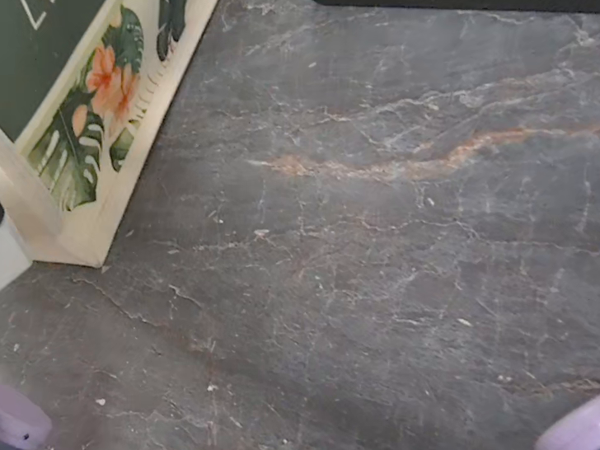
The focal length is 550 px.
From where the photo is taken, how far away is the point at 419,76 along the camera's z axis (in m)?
0.32

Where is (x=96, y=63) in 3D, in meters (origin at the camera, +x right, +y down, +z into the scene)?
(-0.102, -0.078, 0.280)

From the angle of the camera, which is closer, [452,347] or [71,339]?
[452,347]

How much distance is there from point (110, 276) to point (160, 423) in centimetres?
9.0

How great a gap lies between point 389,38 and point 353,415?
19.7cm

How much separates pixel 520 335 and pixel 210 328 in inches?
4.79

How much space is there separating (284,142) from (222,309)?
0.10 metres

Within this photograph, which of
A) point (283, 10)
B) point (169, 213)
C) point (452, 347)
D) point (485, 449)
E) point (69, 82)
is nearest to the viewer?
point (485, 449)

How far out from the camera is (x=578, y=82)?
0.30 metres

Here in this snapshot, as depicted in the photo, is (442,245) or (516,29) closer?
(442,245)

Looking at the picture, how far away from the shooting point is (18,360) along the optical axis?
277 mm

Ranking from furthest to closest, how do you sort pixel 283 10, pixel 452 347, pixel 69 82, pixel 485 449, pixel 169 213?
pixel 283 10 → pixel 169 213 → pixel 69 82 → pixel 452 347 → pixel 485 449

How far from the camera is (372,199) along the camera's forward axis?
0.29 meters

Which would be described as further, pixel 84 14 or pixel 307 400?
pixel 84 14

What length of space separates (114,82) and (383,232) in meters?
0.15

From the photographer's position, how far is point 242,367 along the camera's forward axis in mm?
252

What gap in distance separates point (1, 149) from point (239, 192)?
0.13 meters

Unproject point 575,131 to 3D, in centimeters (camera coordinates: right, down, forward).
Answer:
(10.5, -3.2, 28.6)

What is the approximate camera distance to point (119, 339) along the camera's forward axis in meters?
0.27

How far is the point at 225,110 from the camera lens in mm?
348

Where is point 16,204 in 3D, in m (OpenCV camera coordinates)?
(-0.143, -0.013, 0.262)

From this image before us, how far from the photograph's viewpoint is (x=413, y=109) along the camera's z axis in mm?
314

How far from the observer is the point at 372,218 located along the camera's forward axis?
0.28 metres
